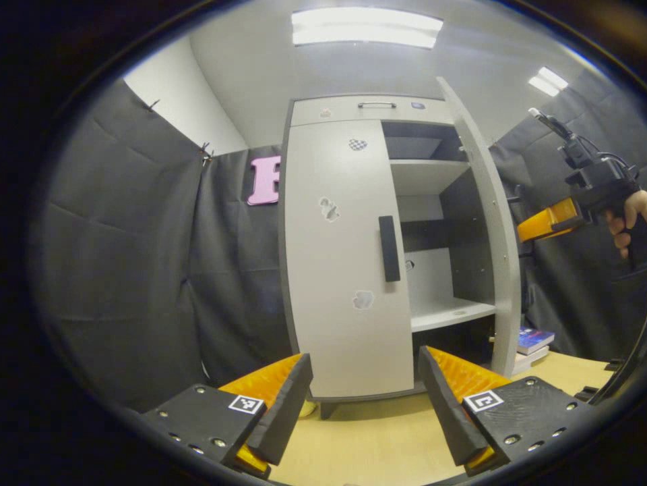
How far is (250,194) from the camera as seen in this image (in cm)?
107.6

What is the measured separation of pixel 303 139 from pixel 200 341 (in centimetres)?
115.0

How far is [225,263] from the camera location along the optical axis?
40.02 inches

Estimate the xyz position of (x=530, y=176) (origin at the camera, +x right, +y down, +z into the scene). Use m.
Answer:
(1.344, -0.533, 0.869)

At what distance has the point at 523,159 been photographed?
90.5cm

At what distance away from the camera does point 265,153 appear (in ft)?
3.682

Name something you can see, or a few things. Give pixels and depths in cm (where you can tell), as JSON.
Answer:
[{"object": "table", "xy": [363, 445]}, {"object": "black vertical handle", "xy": [389, 248], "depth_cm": 43.6}, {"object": "grey shoe cabinet", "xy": [370, 109], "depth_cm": 53.7}, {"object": "cable", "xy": [639, 337]}]

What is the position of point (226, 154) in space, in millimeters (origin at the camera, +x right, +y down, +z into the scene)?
(-617, -603, 1125)

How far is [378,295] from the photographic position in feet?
1.462

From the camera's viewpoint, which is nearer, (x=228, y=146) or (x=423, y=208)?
(x=423, y=208)

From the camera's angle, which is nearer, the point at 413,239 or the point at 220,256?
the point at 413,239

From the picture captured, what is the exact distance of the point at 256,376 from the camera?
0.336ft

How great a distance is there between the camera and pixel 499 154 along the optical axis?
1108 mm

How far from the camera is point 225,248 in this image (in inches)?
40.46

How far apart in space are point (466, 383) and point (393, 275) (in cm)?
36.2

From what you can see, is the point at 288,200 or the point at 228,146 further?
the point at 228,146

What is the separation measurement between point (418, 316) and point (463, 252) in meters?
0.297

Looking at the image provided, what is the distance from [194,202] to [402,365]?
1233 millimetres
